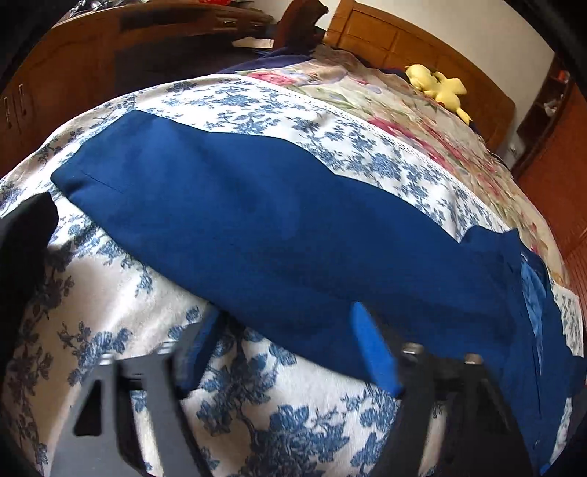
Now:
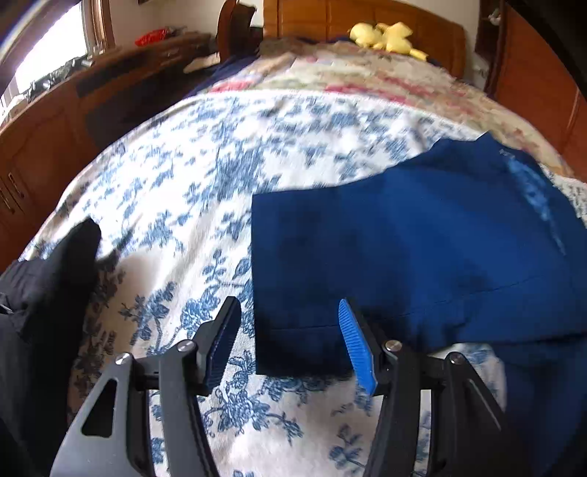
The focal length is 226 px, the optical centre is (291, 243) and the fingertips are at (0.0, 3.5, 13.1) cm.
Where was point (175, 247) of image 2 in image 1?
[140, 281]
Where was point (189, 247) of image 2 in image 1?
[158, 289]
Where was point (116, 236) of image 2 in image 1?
[77, 221]
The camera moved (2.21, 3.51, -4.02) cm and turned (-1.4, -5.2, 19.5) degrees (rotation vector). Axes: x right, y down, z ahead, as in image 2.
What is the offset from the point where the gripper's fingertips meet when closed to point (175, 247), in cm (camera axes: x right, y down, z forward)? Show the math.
Match in image 1: (140, 281)
Lens distortion: too large to triangulate
Depth by eye: about 14.0 cm
Right of the camera: about -7.9 cm
Down from the camera: about 0.3 cm
Offset = (right, down, depth) - fingertips = (-7.9, 0.3, 14.0) - (0.0, 3.5, 13.1) = (-7.9, -3.2, 0.9) cm
Between the fingers? no
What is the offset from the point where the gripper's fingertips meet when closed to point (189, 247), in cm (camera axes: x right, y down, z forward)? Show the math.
Match in image 1: (158, 289)
Lens distortion: too large to triangulate
Depth by eye: about 14.0 cm
Right of the camera: about -6.8 cm
Down from the camera: about 0.2 cm
Offset = (right, down, depth) - fingertips = (-6.8, 0.2, 14.0) - (0.0, 3.5, 13.1) = (-6.8, -3.3, 0.9) cm
Between the fingers? no
